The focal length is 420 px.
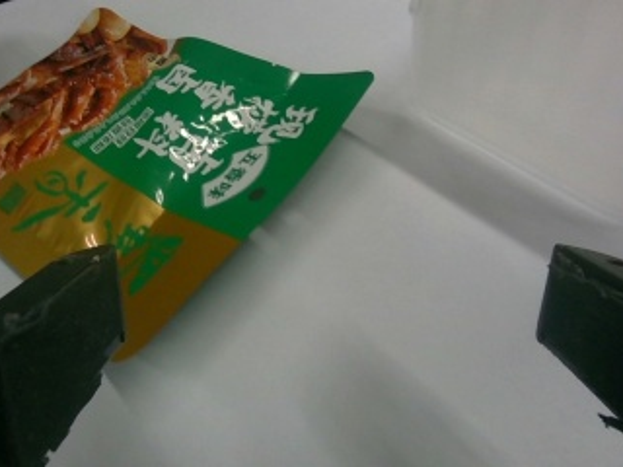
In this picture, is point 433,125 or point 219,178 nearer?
point 219,178

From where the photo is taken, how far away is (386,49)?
26.5 centimetres

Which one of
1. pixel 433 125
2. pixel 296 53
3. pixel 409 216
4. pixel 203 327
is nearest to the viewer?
pixel 203 327

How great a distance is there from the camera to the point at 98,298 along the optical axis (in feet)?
0.246

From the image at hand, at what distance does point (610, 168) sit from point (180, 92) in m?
0.196

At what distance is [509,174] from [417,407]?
11.4 centimetres

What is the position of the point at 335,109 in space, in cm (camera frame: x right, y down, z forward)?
(1.0, -5.5, 18.7)

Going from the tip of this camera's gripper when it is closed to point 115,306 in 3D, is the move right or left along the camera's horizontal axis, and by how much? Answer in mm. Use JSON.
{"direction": "left", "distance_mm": 42}

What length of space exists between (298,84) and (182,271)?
0.119 meters

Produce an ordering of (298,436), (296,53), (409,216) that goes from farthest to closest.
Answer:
(296,53) → (409,216) → (298,436)

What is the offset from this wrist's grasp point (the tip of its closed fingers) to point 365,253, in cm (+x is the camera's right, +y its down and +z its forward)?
(1.8, 0.0, 6.2)

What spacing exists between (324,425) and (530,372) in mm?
71

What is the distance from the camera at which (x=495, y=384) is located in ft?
0.464

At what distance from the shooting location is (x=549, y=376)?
142 mm

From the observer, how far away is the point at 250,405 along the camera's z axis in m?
0.141

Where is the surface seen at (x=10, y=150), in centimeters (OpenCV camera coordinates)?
(-15.6, -4.3, 21.1)

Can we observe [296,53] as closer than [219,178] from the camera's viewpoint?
No

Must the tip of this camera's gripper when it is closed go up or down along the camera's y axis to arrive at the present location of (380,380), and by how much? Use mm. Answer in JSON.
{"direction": "down", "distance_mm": 41}

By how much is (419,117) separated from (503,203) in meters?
0.065

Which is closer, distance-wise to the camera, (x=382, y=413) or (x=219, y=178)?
(x=382, y=413)

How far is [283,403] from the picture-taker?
141 mm

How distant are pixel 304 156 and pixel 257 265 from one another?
49 millimetres

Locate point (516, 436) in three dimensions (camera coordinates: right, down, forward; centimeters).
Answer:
(6.3, 6.3, 13.2)

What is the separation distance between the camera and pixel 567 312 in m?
0.083

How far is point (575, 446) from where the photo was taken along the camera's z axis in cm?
12.9

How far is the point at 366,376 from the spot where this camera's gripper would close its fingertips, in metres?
0.054

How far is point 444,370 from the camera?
145mm
